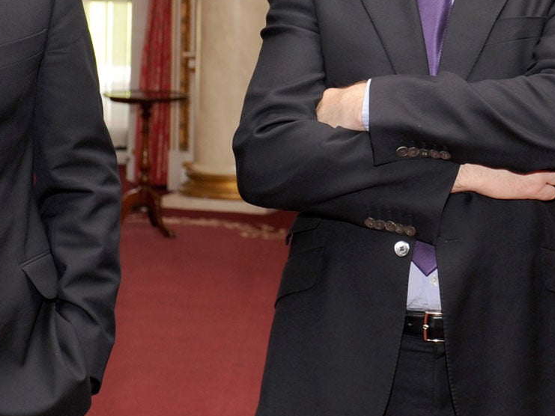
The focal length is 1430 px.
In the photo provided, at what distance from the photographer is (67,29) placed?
82.8 inches

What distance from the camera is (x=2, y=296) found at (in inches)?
78.6

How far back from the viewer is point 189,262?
25.0ft

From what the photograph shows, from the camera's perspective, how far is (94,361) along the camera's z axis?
2085 millimetres

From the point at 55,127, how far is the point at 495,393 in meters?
0.74

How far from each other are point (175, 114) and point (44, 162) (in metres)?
7.90

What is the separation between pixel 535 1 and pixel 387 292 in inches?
20.1

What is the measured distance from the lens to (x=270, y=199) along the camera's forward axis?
2.13 m

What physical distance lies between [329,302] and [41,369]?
1.38ft

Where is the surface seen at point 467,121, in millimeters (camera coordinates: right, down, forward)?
(272, -123, 2025)

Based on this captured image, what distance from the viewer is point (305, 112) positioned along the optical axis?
7.04 ft

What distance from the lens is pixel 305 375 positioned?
84.0 inches

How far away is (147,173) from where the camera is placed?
861 centimetres

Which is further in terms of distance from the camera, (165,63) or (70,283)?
(165,63)

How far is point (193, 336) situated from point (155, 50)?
4.77m

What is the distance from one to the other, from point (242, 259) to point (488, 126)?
569 centimetres

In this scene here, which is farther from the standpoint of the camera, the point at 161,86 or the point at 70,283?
the point at 161,86

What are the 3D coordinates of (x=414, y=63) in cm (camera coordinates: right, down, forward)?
(21, -22, 214)

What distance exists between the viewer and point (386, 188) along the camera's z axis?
207cm

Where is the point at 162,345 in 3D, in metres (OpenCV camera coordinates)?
(-0.47, 0.56, 5.96)
